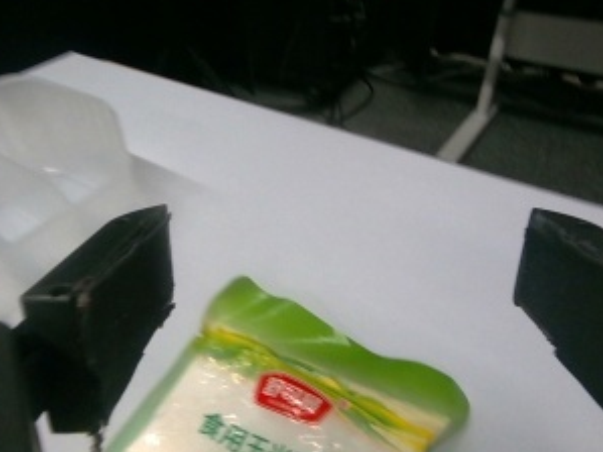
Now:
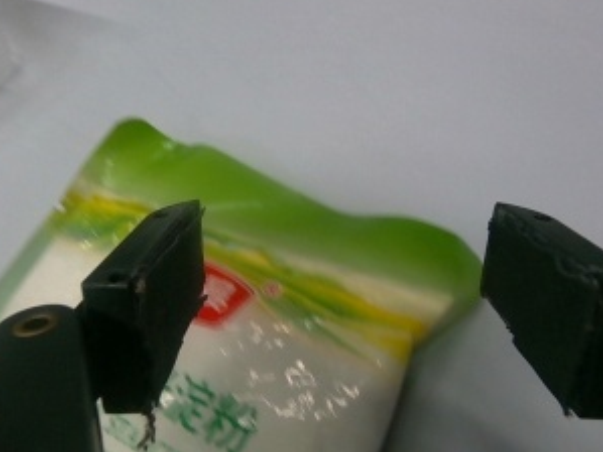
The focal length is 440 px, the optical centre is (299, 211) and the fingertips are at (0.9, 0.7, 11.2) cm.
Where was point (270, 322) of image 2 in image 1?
[345, 425]
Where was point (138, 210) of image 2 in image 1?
[249, 342]
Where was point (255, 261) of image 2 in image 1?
[331, 385]
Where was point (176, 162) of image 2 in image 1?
[270, 309]
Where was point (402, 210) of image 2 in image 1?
[416, 356]
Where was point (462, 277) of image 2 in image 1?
[455, 406]
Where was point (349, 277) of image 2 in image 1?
[387, 400]
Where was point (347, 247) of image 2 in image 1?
[385, 379]
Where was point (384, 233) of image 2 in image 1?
[405, 371]
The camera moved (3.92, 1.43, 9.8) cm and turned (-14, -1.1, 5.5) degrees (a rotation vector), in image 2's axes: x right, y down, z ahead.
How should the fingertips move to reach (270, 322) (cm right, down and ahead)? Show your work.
Same point in image 1: (345, 425)
Lens distortion: small
Without the rotation = (345, 425) rotated by (14, 1.1, -5.5) degrees = (363, 299)
Shift in x = 363 − 270 = 93 px
Pixels from centre = 363 − 299 = 64 px
Depth = (focal length × move right − pixels from centre × move ahead) / shift = (440 × 3.92 − 64 × 9.8) / 93 = (1724.8 − 627.2) / 93 = 1097.6 / 93 = 11.8 cm
Right of the camera = (x − centre x) × depth / focal length = (270 − 299) × 11.8 / 440 = -0.8 cm
Down from the camera = (y − centre y) × depth / focal length = (322 − 211) × 11.8 / 440 = 3.0 cm
Offset = (right, down, depth) − fingertips = (-0.8, 3.0, 11.8) − (0.9, 0.7, 11.2) = (-1.7, 2.3, 0.6) cm
Between the fingers? no
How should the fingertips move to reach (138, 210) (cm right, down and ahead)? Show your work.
Same point in image 1: (249, 342)
Lens distortion: small
Without the rotation = (249, 342) rotated by (14, 1.1, -5.5) degrees = (267, 234)
Shift in x = 267 − 138 = 129 px
Pixels from centre = 267 − 299 = -32 px
Depth = (focal length × move right − pixels from centre × move ahead) / shift = (440 × 3.92 − (-32) × 9.8) / 129 = (1724.8 − (-313.6)) / 129 = 2038.4 / 129 = 15.8 cm
Right of the camera = (x − centre x) × depth / focal length = (138 − 299) × 15.8 / 440 = -5.8 cm
Down from the camera = (y − centre y) × depth / focal length = (210 − 211) × 15.8 / 440 = 0.0 cm
Offset = (right, down, depth) − fingertips = (-5.8, 0.0, 15.8) − (0.9, 0.7, 11.2) = (-6.7, -0.7, 4.6) cm
Between the fingers? no
